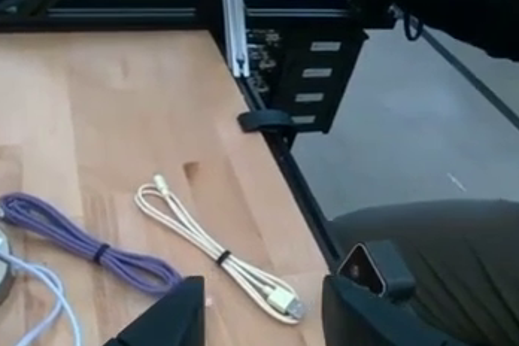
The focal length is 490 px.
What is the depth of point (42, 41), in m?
0.564
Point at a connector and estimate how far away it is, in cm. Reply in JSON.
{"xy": [284, 302], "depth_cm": 35.5}
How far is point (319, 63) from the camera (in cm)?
71.2
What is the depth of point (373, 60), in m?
2.301
